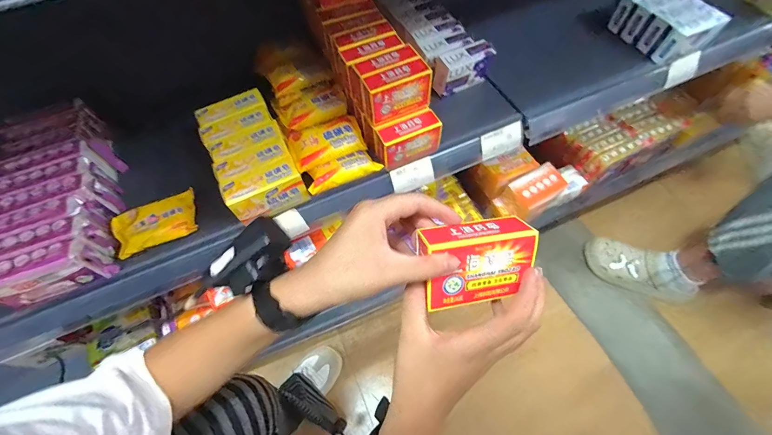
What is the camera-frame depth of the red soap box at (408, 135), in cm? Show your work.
Edge pixels: (375, 153), (442, 126)
Actual size across the line of sight ~ 10.8 cm
Size in the image = sqrt((442 - 375)**2 + (153 - 126)**2) = 72 px
Focal length ~ 340 px
Distance = focal length * actual size / size in the image = 340 * 10.8 / 72 = 51.0 cm
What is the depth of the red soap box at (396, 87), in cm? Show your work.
Edge pixels: (361, 105), (432, 78)
Actual size across the line of sight ~ 10.6 cm
Size in the image = sqrt((432 - 361)**2 + (105 - 78)**2) = 76 px
Distance = focal length * actual size / size in the image = 340 * 10.6 / 76 = 47.4 cm
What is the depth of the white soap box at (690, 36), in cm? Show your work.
Edge pixels: (653, 62), (716, 7)
Actual size across the line of sight ~ 14.5 cm
Size in the image = sqrt((716 - 653)**2 + (62 - 7)**2) = 84 px
Distance = focal length * actual size / size in the image = 340 * 14.5 / 84 = 58.7 cm
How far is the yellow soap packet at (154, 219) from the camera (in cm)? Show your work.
Edge pixels: (115, 238), (195, 208)
Actual size across the line of sight ~ 12.0 cm
Size in the image = sqrt((195 - 115)**2 + (238 - 208)**2) = 85 px
Distance = focal length * actual size / size in the image = 340 * 12.0 / 85 = 48.0 cm
